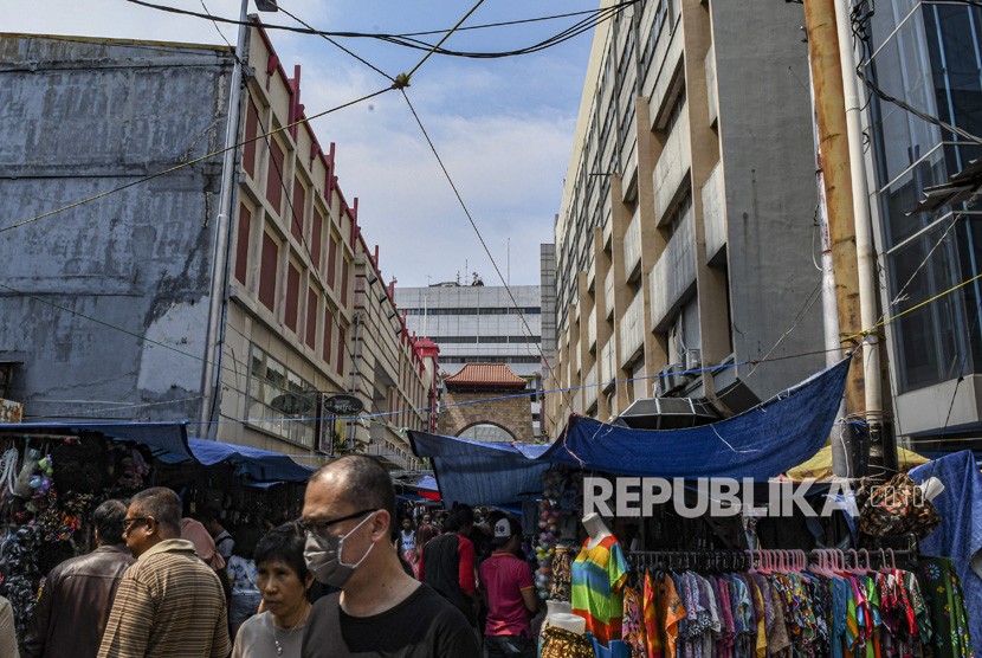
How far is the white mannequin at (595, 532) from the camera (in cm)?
583.6
